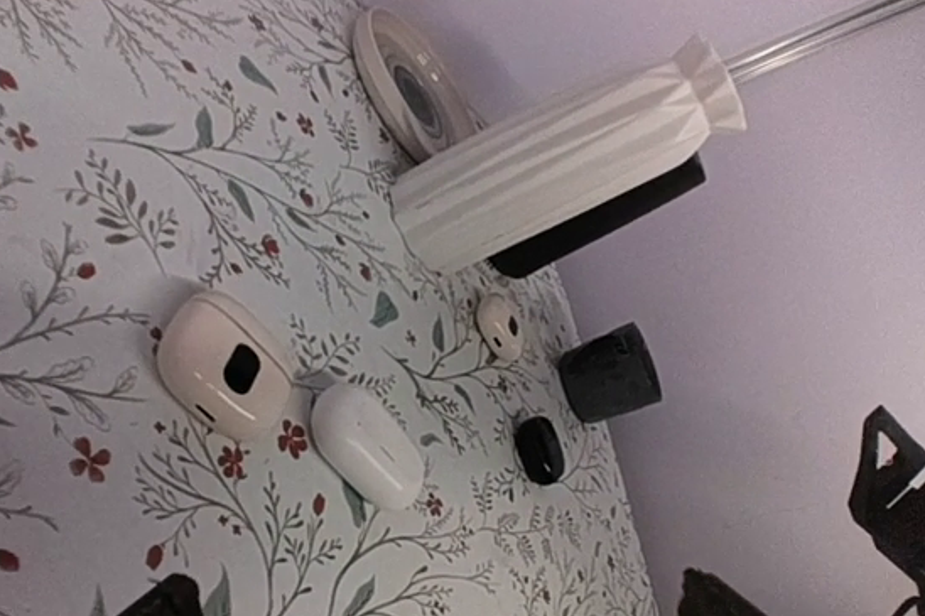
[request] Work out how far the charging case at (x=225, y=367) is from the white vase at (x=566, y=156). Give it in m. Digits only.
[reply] 0.244
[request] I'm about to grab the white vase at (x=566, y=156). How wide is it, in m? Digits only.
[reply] 0.072
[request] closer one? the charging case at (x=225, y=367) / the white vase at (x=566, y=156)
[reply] charging case
